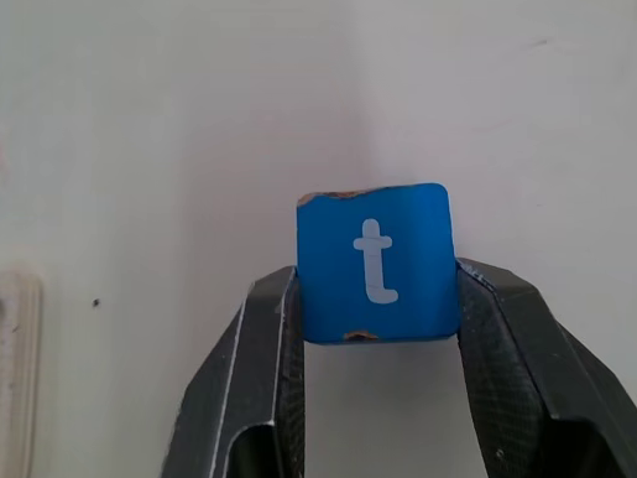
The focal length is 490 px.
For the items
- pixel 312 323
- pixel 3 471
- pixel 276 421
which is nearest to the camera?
pixel 276 421

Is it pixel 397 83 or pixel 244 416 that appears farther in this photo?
pixel 397 83

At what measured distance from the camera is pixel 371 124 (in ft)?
0.410

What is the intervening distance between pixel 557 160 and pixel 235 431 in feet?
0.310

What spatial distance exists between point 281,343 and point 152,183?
0.268 feet

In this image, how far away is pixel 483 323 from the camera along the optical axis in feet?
0.254

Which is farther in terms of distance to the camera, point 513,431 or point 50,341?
point 50,341

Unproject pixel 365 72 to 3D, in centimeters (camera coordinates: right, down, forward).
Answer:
(1.2, -4.3, 12.9)

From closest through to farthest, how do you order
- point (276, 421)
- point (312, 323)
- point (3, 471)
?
point (276, 421)
point (312, 323)
point (3, 471)

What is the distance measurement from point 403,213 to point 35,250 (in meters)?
0.104

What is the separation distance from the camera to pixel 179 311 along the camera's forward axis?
0.401ft

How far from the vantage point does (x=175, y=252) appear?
0.127 m

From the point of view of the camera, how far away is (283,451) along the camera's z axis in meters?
0.062

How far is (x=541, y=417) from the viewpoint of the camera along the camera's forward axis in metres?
0.058

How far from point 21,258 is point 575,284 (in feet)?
0.467

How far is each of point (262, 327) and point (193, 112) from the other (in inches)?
3.33

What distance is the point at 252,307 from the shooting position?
3.14 inches

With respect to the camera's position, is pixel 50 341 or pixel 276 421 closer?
pixel 276 421

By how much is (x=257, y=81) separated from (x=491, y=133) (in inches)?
2.50

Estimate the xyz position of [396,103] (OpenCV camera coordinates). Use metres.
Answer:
(0.020, -0.034, 0.125)

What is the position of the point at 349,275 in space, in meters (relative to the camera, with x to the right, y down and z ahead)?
(0.006, 0.007, 0.095)

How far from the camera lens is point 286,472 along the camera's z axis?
0.209ft

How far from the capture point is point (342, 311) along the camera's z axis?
9.2cm
